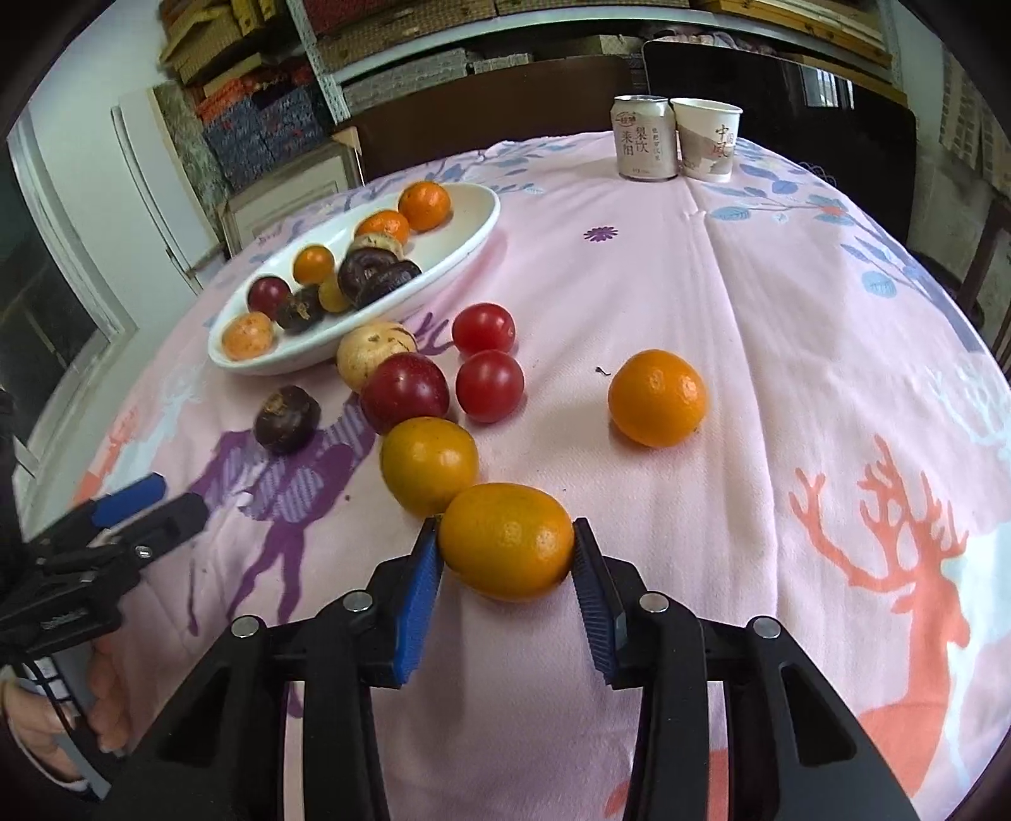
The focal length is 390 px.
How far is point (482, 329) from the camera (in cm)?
17.8
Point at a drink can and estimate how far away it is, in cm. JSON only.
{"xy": [642, 137], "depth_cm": 27.5}
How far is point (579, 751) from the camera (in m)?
0.085
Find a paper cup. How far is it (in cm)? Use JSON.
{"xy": [706, 139], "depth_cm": 25.3}
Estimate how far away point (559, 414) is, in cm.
16.4
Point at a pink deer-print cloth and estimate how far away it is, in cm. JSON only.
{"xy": [790, 316], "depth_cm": 16.1}
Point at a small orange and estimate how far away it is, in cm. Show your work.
Location: (506, 539)
Endpoints: (440, 540), (573, 544)
Apparent size = √((573 − 440)² + (544 − 540)²) = 133 px
Real size ≈ 3.8 cm
Depth = focal length × real size / apparent size = 390 × 3.8 / 133 = 11.1 cm
